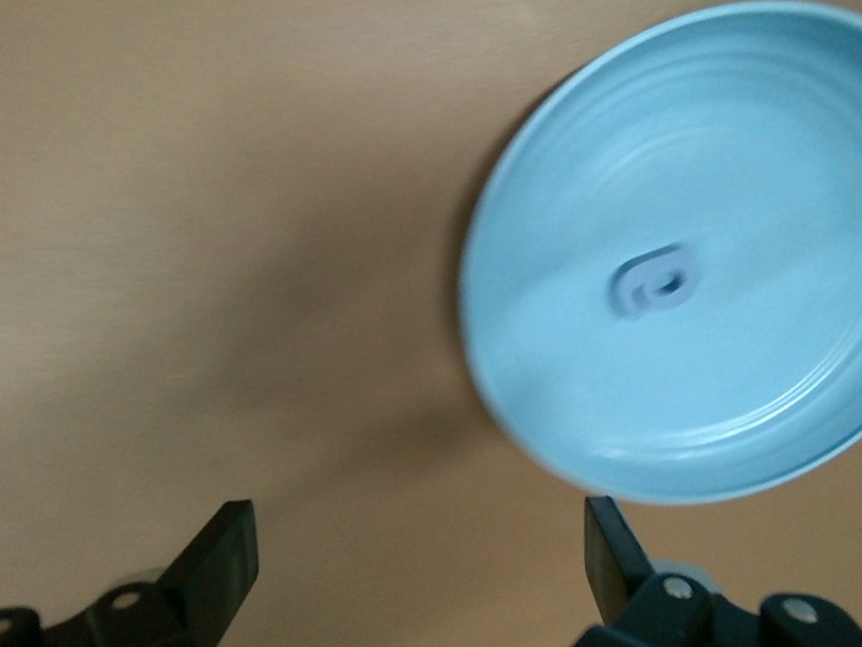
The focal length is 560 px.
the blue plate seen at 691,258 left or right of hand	right
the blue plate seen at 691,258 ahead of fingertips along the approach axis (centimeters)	7
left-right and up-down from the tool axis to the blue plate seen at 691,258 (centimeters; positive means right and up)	(11, 7)
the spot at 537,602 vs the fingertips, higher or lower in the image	lower
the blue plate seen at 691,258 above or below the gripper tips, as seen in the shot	above
